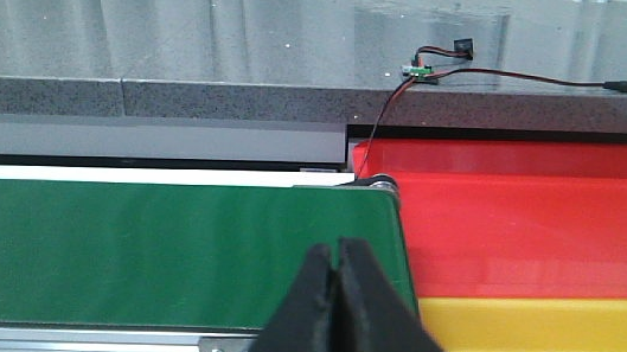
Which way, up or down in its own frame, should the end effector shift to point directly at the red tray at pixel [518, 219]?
down
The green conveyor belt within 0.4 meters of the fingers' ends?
yes
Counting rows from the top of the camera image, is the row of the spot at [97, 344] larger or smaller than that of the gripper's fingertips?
larger
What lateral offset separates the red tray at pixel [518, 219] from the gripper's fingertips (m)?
0.161 meters right
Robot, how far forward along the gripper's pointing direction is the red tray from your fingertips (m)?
0.365 meters
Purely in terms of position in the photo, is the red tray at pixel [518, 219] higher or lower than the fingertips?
higher
